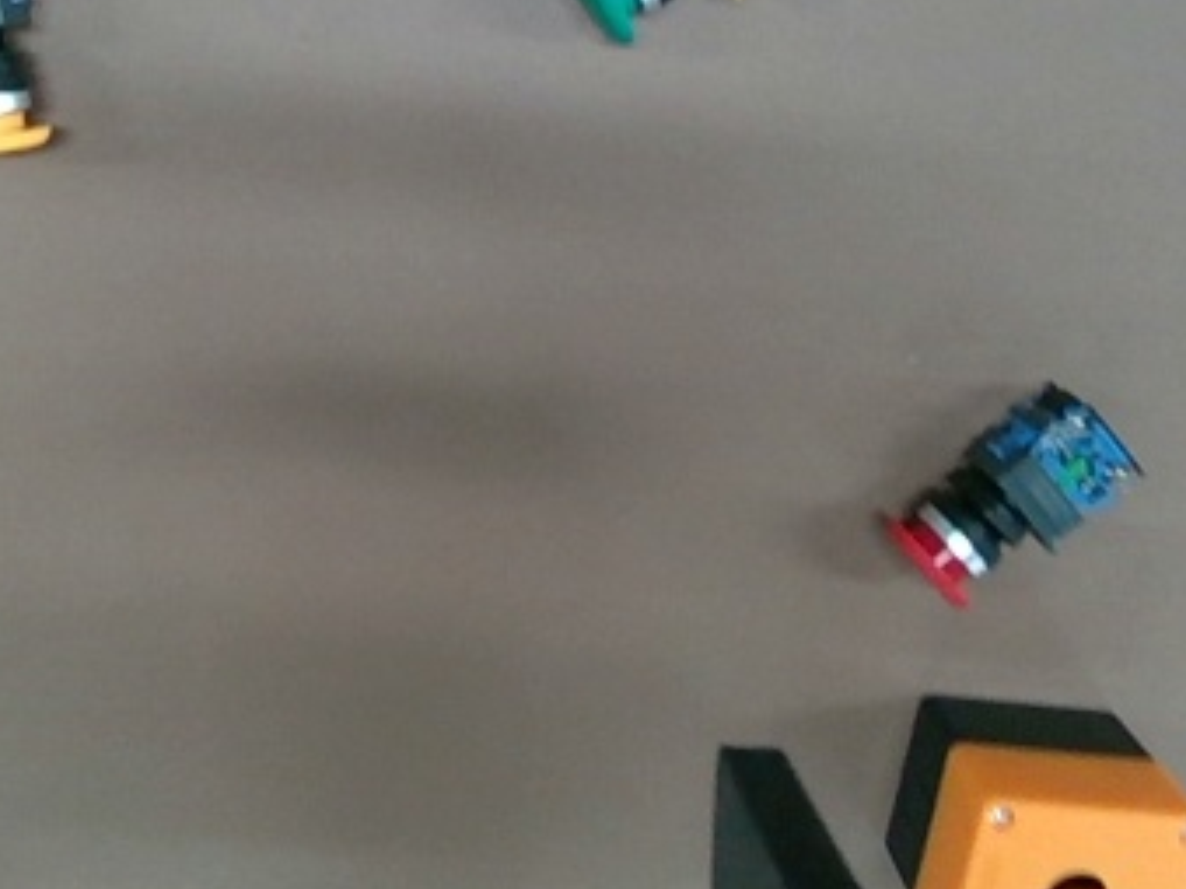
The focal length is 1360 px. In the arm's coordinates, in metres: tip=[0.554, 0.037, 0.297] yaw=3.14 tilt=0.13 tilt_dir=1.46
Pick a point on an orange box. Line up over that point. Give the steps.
Orange box: pixel (1054, 841)
Going straight down, the gripper lands at: (389, 244)
Error right in the image ~ 0.219 m
Error up in the image ~ -0.193 m
Image right, in the arm's axes = (cos(yaw), sin(yaw)) = (cos(3.14), sin(3.14)) = (-1.000, 0.002)
Image up, in the arm's axes = (-sin(yaw), cos(yaw)) = (-0.002, -1.000)
Move = error right * image right + error up * image up = 0.219 * (-1.000, 0.002) + (-0.193) * (-0.002, -1.000) = (-0.219, 0.193) m
New position = tip + move = (0.554, 0.037) + (-0.219, 0.193) = (0.335, 0.230) m
Distance to move = sqrt((-0.219)**2 + 0.193**2) = 0.292 m
Lined up before moving (within 0.02 m)? 0.292 >= 0.02, so no
